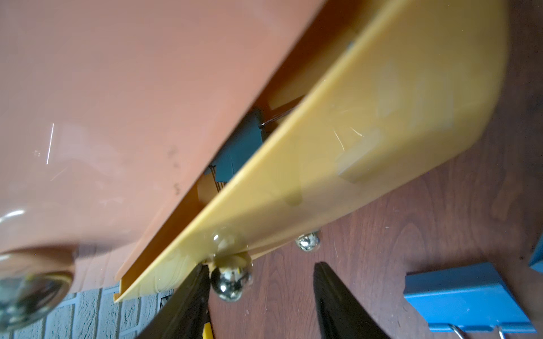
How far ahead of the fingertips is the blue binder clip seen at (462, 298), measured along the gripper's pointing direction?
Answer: about 0.8 cm
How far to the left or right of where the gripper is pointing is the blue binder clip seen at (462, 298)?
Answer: 12.0 cm to the right
